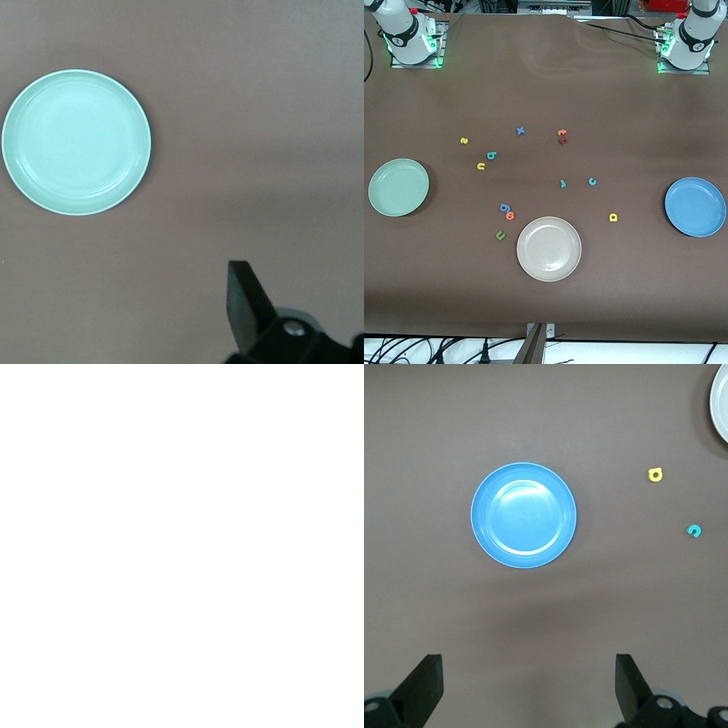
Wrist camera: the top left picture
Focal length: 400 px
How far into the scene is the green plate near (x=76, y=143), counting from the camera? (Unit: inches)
Looking through the camera, the green plate near (x=76, y=143) is about 21.8 inches away.
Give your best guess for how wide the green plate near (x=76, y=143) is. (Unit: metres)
The real width of the green plate near (x=76, y=143) is roughly 0.199 metres.
